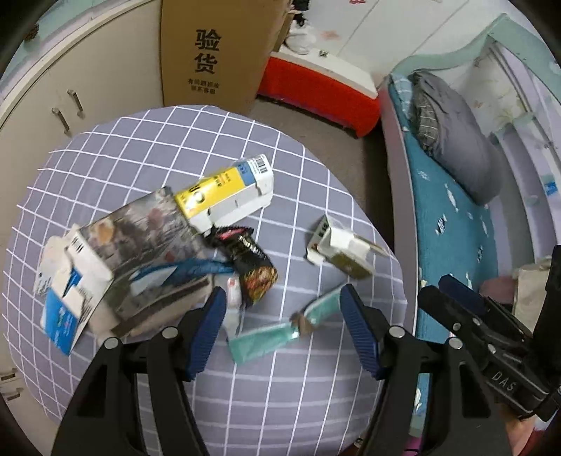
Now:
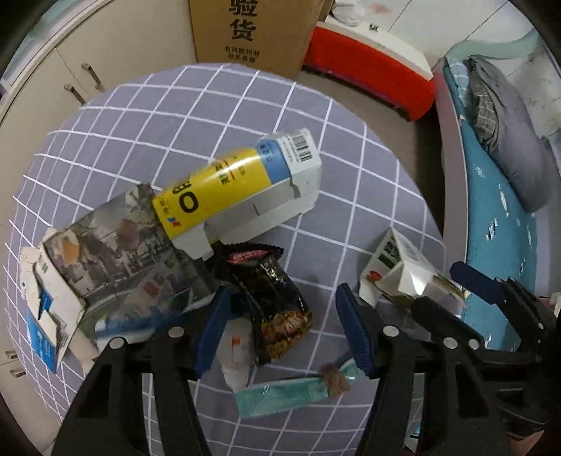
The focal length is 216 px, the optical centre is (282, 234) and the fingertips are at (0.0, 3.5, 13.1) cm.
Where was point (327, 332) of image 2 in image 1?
[290, 286]
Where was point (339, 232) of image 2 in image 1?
[288, 218]
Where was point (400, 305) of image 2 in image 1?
[341, 266]
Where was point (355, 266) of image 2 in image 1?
[303, 240]
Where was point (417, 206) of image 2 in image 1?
[346, 200]
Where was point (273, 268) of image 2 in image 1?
[249, 239]
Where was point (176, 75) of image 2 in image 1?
[167, 113]
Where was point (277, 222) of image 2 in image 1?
[247, 213]
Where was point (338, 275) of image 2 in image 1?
[291, 246]
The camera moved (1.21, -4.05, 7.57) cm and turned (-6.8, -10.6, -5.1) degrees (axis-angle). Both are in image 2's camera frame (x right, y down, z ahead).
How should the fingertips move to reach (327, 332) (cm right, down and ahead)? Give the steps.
Same point in image 1: (290, 286)
Lens distortion: too large to triangulate
Depth by eye ≈ 14.5 cm
Right of the camera ≈ 3.3 cm
Down from the camera ≈ 7.2 cm
From the fingertips = (right, down, depth) - fingertips = (3.3, 7.2, 14.5) - (0.0, 3.5, 13.1) = (3.3, 3.7, 1.4) cm
Would closing now pinch that exact spot? no
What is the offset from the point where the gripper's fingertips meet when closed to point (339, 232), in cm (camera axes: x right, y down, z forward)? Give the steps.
Same point in image 1: (288, 218)
Lens distortion: small
Without the rotation = (288, 218) rotated by (6.8, 10.6, 5.1) degrees = (332, 194)
Shift in y = 194 - 232 = -38 px
Pixels from centre = 194 - 234 = -40 px
Depth = (focal length * move down - pixels from centre * move ahead) / shift = (216 * (-4.05) - (-40) * 7.57) / (-38) = (-874.8 - (-302.8)) / (-38) = -572 / (-38) = 15.1 cm
Right of the camera = (x - centre x) * depth / focal length = (339 - 282) * 15.1 / 216 = 4.0 cm
Down from the camera = (y - centre y) * depth / focal length = (232 - 234) * 15.1 / 216 = -0.1 cm
From the fingertips = (right, down, depth) - fingertips = (4.0, -0.1, 15.1) - (0.0, 3.5, 13.1) = (4.0, -3.6, 2.0) cm
Would closing now pinch that exact spot? no
